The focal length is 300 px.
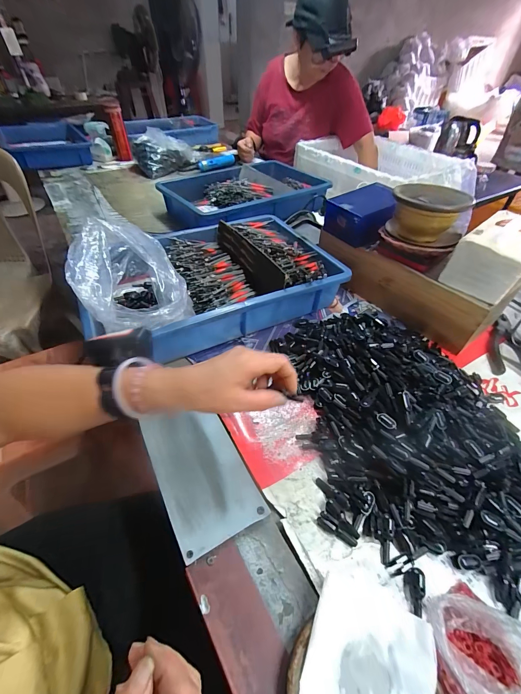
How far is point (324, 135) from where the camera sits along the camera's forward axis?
114.1 centimetres

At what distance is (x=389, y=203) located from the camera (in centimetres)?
51.6

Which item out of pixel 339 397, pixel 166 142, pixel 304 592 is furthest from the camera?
pixel 166 142

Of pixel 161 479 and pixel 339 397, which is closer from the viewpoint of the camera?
pixel 161 479

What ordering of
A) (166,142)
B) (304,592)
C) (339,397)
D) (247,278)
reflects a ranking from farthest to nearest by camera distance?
(166,142) → (247,278) → (339,397) → (304,592)

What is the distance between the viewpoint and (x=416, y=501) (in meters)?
0.314

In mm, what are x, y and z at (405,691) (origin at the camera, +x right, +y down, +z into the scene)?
(110, 263, 226)

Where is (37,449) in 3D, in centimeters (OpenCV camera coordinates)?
(-42.6, 19.6, 56.4)

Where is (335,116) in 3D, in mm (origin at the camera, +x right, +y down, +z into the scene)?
(273, -840, 1079)

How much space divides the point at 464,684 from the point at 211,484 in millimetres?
252

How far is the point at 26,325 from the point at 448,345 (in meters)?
1.087

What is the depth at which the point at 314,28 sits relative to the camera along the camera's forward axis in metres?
0.968

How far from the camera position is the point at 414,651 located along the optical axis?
23.6 centimetres

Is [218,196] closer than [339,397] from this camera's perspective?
No

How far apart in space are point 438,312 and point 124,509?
58.8 cm

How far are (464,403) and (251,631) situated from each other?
351 millimetres

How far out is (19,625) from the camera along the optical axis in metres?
0.245

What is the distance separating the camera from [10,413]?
11.78 inches

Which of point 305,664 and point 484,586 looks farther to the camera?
point 484,586

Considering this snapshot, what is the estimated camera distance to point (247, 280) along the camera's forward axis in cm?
55.5

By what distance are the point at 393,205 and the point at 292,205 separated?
1.082ft

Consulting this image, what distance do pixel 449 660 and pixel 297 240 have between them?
2.009 feet

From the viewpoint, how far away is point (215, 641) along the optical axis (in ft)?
0.813
